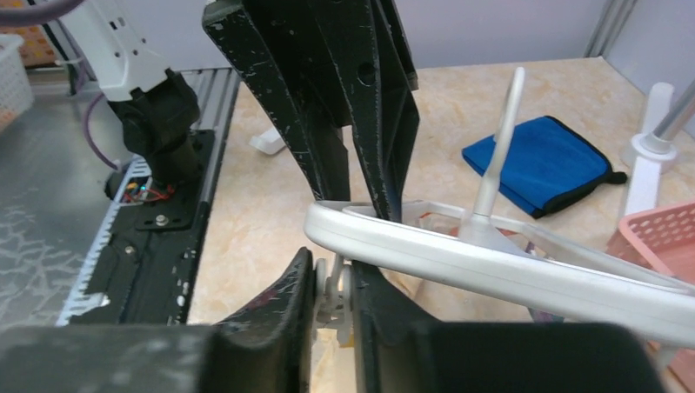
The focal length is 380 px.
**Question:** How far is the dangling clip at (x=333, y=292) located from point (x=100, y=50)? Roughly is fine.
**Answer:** Around 0.39 metres.

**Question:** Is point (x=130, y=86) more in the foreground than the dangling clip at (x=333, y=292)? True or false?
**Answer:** False.

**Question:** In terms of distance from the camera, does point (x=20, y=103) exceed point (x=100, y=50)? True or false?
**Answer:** True.

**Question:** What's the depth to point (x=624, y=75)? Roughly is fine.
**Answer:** Around 0.70 metres.

